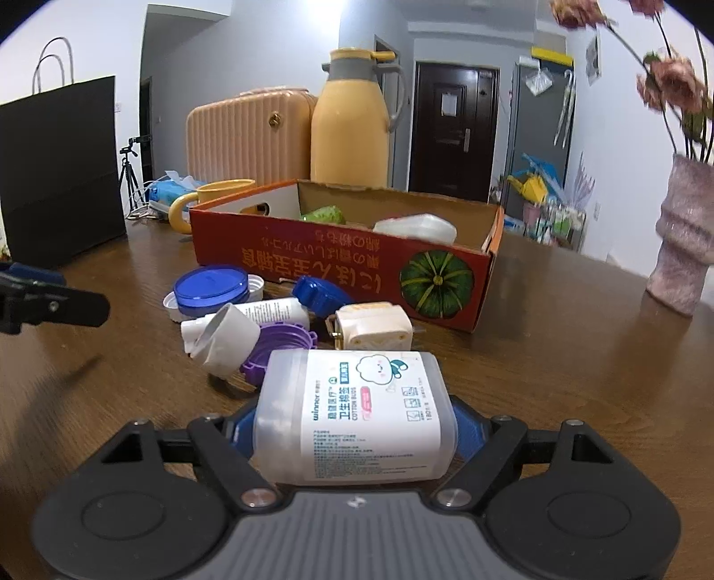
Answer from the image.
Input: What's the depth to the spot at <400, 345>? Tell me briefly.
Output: Somewhere near 19.9 centimeters.
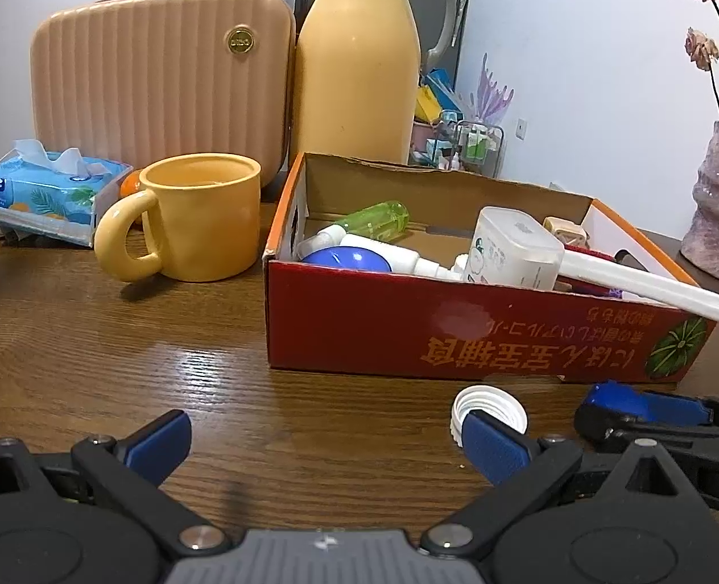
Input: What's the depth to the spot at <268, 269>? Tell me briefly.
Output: Somewhere near 20.1 centimeters.
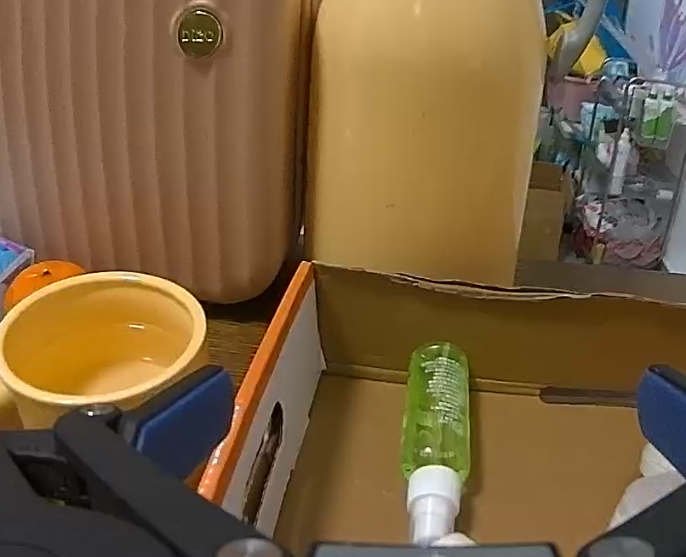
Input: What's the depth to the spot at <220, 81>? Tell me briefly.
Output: Somewhere near 32.0 centimeters.
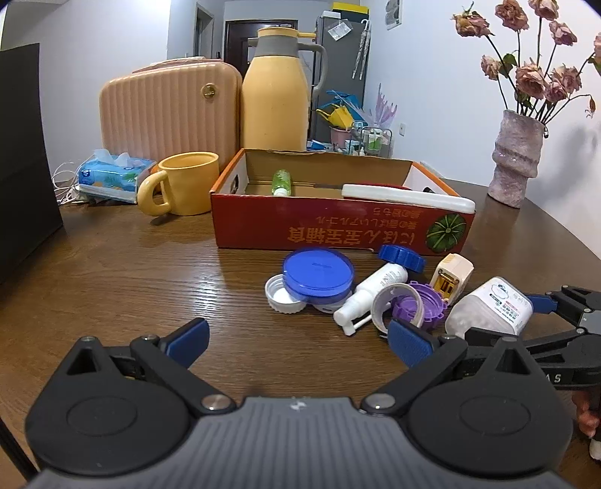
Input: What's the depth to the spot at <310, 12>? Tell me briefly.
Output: Somewhere near 325.6 centimeters.
